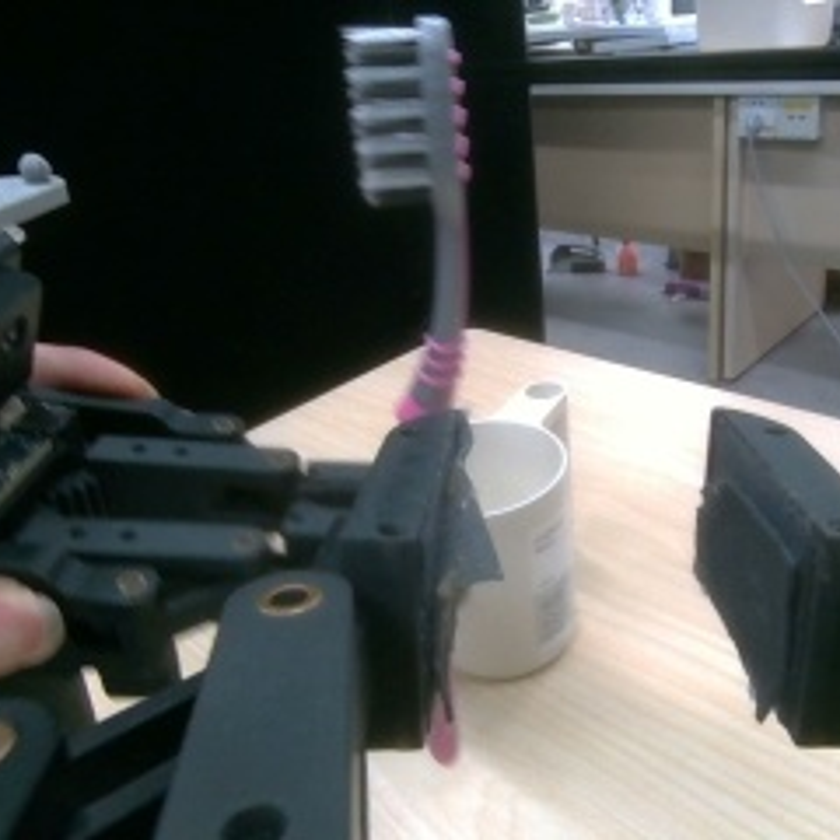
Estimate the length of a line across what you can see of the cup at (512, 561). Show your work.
Physical size: about 12.5 cm
Opposite edges: (512, 400), (512, 677)
Size in pixels = 677 - 400 = 277 px
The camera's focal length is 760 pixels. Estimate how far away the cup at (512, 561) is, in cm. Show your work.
Depth = focal length * physical size / size in pixels = 760 * 12.5 / 277 = 34.3 cm
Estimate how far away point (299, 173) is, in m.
1.13
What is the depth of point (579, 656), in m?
0.35
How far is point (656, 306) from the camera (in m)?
2.27
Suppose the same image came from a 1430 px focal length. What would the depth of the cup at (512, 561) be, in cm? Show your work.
Depth = focal length * physical size / size in pixels = 1430 * 12.5 / 277 = 64.5 cm
